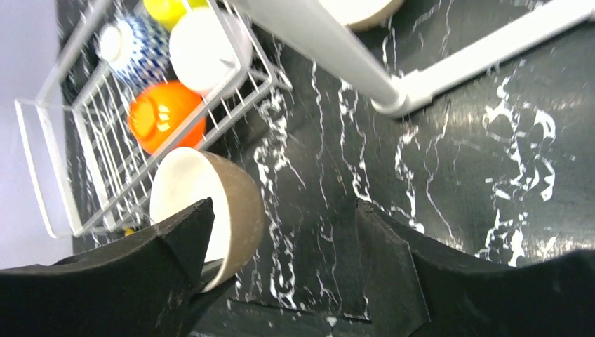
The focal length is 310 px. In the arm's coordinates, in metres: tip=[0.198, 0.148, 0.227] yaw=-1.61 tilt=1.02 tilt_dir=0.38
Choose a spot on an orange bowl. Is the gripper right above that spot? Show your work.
Orange bowl: pixel (168, 101)
Where the gripper would land: (395, 190)
Offset right in the picture ≈ -0.259 m
Offset up in the picture ≈ 0.112 m
Picture right, in the arm's axes = (cos(yaw), sin(yaw)) = (cos(-1.61), sin(-1.61)) = (-0.039, -0.999)
Picture up, in the arm's axes = (-sin(yaw), cos(yaw)) = (0.999, -0.039)
Move = offset right · picture right + offset up · picture up = -0.259 · (-0.039, -0.999) + 0.112 · (0.999, -0.039) = (0.122, 0.254) m
New position = tip + move = (0.198, 0.148) + (0.122, 0.254) = (0.320, 0.402) m
Distance to move = √(0.122² + 0.254²) = 0.282 m
Lined up (within 0.02 m)? 0.282 ≥ 0.02, so no
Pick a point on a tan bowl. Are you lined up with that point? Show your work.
Tan bowl: pixel (197, 175)
Where the gripper would land: (395, 190)
Offset right in the picture ≈ -0.128 m
Offset up in the picture ≈ 0.017 m
Picture right, in the arm's axes = (cos(yaw), sin(yaw)) = (cos(-1.61), sin(-1.61)) = (-0.039, -0.999)
Picture up, in the arm's axes = (-sin(yaw), cos(yaw)) = (0.999, -0.039)
Move = offset right · picture right + offset up · picture up = -0.128 · (-0.039, -0.999) + 0.017 · (0.999, -0.039) = (0.022, 0.127) m
New position = tip + move = (0.198, 0.148) + (0.022, 0.127) = (0.220, 0.275) m
Distance to move = √(0.022² + 0.127²) = 0.129 m
Lined up (within 0.02 m)? 0.129 ≥ 0.02, so no
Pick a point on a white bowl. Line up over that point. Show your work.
White bowl: pixel (201, 49)
Where the gripper would land: (395, 190)
Offset right in the picture ≈ -0.186 m
Offset up in the picture ≈ 0.160 m
Picture right, in the arm's axes = (cos(yaw), sin(yaw)) = (cos(-1.61), sin(-1.61)) = (-0.039, -0.999)
Picture up, in the arm's axes = (-sin(yaw), cos(yaw)) = (0.999, -0.039)
Move = offset right · picture right + offset up · picture up = -0.186 · (-0.039, -0.999) + 0.160 · (0.999, -0.039) = (0.167, 0.180) m
New position = tip + move = (0.198, 0.148) + (0.167, 0.180) = (0.365, 0.328) m
Distance to move = √(0.167² + 0.180²) = 0.246 m
Lined up before the move (within 0.02 m)? 0.246 ≥ 0.02, so no
